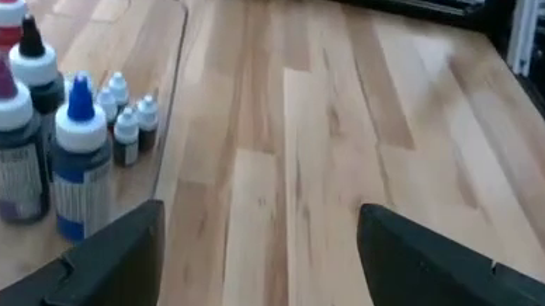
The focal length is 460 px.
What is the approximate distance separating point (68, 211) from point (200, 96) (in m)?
0.196

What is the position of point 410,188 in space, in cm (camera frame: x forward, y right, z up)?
(41.6, 12.1, -3.2)

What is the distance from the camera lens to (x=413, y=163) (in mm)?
443

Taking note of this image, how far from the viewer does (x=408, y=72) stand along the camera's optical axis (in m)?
0.568

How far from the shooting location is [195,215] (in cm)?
33.6

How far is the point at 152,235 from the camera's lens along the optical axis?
0.289 ft

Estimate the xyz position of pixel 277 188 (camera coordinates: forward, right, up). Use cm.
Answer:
(37.7, 0.3, -2.9)

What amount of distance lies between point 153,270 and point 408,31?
2.071 feet

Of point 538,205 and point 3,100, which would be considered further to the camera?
point 538,205

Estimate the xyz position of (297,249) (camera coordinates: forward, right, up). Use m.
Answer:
(0.339, 0.017, -0.071)

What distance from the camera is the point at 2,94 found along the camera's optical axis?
9.03 inches

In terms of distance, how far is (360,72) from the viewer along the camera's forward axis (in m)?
0.542

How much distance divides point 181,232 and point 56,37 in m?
0.271

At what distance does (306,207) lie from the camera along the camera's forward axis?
370 mm

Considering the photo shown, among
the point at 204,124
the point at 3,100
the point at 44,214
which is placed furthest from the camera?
the point at 204,124

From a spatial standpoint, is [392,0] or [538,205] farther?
[392,0]

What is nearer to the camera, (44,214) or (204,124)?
(44,214)

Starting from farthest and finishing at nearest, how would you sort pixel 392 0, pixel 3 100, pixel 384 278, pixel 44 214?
pixel 392 0, pixel 44 214, pixel 3 100, pixel 384 278

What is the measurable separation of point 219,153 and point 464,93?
0.331m

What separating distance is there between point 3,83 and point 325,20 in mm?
469

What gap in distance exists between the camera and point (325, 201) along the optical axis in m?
0.380

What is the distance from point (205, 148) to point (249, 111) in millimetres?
71

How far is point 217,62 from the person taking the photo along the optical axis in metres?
0.489
